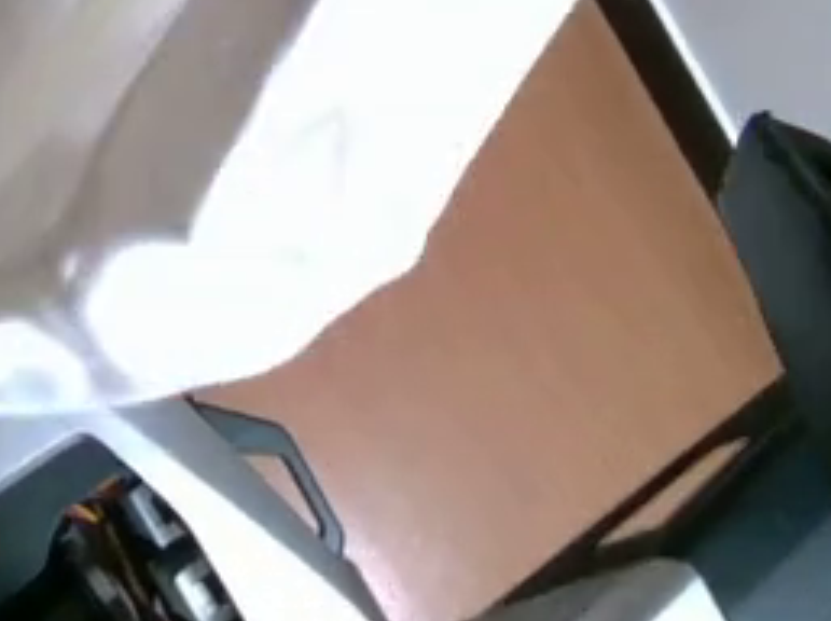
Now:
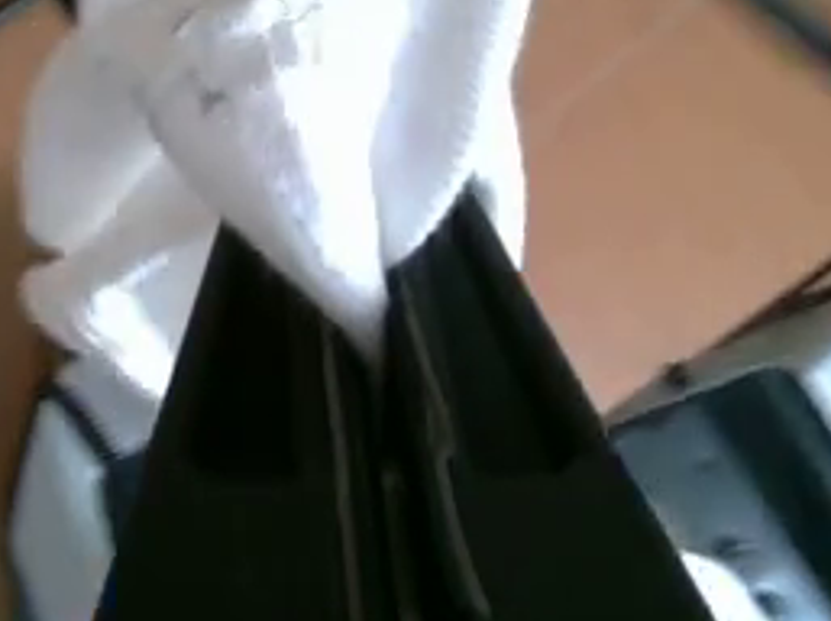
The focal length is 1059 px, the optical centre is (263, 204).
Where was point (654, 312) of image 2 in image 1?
[439, 399]
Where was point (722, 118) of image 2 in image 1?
[512, 204]
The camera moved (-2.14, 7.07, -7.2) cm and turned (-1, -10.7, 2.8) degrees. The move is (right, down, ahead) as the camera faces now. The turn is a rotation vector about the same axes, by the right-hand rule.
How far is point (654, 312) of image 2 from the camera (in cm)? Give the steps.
Same point in image 1: (439, 399)
Lens distortion: small
Without the rotation = (439, 399) rotated by (1, 10.7, -2.8) degrees = (660, 375)
Shift in y = 375 - 312 = 63 px
Pixels from centre = 375 - 204 = 171 px
Depth = (focal length * move down - pixels from centre * move ahead) / shift = (1059 * 7.07 - 171 * (-7.2)) / 63 = (7487.13 - (-1231.2)) / 63 = 8718.33 / 63 = 138.4 cm
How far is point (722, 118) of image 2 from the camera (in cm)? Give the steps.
Same point in image 1: (512, 204)
Lens distortion: small
Without the rotation = (512, 204) rotated by (1, 10.7, -2.8) degrees = (732, 167)
Shift in y = 167 - 118 = 49 px
Pixels from centre = 167 - 204 = -37 px
Depth = (focal length * move down - pixels from centre * move ahead) / shift = (1059 * 7.07 - (-37) * (-7.2)) / 49 = (7487.13 - 266.4) / 49 = 7220.73 / 49 = 147.4 cm
